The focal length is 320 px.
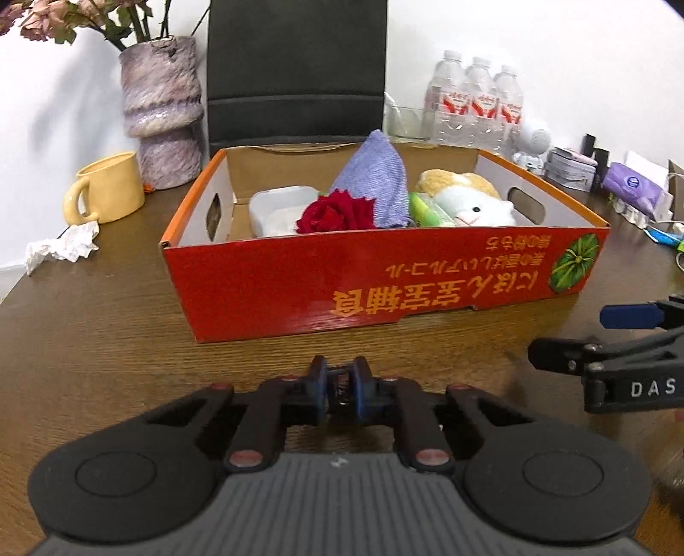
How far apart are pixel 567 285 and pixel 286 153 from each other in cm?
31.7

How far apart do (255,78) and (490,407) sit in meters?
0.457

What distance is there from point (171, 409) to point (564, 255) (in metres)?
0.257

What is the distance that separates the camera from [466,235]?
16.9cm

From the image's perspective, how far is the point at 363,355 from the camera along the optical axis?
185 mm

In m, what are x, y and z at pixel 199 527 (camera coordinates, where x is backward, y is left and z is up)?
(-0.037, 0.023, -0.039)

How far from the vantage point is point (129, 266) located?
0.259 m

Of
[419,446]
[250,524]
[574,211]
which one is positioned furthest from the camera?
[574,211]

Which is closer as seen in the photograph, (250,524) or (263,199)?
(250,524)

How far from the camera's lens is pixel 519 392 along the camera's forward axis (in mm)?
160

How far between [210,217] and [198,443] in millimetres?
214

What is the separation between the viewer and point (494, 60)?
1.495ft

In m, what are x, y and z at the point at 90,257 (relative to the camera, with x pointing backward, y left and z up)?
(-0.272, 0.273, 0.032)

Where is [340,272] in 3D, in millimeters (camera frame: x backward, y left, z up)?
(-170, 0, 8)

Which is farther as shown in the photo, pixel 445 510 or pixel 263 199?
pixel 263 199

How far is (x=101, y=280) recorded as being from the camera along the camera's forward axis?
240 mm

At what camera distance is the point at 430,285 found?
189mm

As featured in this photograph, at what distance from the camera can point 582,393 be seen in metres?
0.153

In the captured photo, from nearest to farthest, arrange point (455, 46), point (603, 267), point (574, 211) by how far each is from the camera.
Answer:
point (574, 211)
point (603, 267)
point (455, 46)

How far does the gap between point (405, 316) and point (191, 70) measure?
1.488ft

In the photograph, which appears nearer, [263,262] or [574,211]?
[263,262]

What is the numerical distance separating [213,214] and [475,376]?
0.760 feet

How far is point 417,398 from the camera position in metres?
0.088
